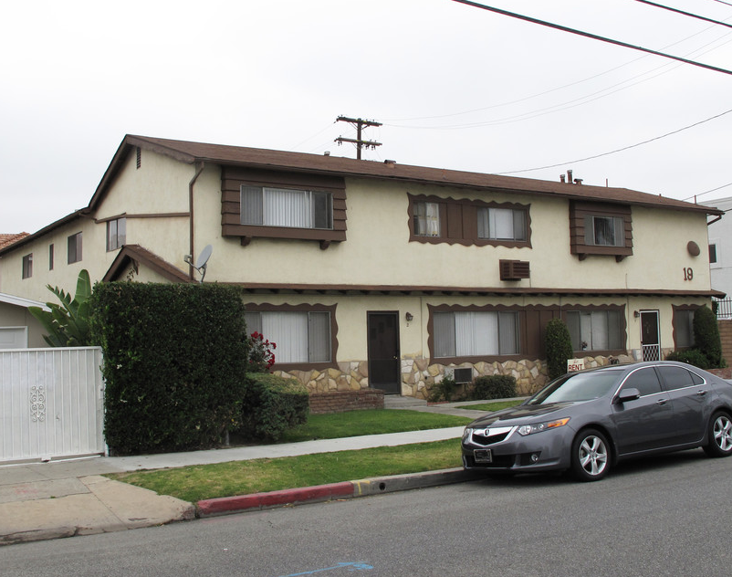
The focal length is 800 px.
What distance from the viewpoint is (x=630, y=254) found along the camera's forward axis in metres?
24.9

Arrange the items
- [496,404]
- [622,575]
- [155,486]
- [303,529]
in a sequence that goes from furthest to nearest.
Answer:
1. [496,404]
2. [155,486]
3. [303,529]
4. [622,575]

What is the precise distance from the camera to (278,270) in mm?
18846

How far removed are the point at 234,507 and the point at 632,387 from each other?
18.6 feet

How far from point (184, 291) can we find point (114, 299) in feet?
3.75

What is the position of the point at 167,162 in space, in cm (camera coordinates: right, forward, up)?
(-487, 1948, 308)

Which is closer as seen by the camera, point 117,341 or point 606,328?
point 117,341

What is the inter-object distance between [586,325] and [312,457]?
47.8 feet

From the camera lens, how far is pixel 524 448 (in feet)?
32.9

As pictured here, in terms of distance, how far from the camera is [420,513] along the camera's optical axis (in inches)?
347

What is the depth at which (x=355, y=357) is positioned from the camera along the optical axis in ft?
65.0

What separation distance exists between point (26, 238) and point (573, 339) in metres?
20.6

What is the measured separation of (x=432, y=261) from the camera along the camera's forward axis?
21296 mm

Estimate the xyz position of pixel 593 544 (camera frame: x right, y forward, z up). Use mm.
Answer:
(1983, 6974, -2229)

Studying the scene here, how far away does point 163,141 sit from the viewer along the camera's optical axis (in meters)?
20.0

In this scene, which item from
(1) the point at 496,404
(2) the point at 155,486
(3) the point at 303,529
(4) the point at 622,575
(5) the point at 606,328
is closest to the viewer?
(4) the point at 622,575

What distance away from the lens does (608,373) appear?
11.5m

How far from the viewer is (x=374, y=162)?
22933 millimetres

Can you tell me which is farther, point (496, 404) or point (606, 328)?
point (606, 328)

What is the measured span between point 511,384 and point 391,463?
10958 millimetres

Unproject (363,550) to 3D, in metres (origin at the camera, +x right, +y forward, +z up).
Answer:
(-0.02, 7.09, -2.33)

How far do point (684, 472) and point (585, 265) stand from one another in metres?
14.1

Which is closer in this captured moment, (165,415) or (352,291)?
(165,415)
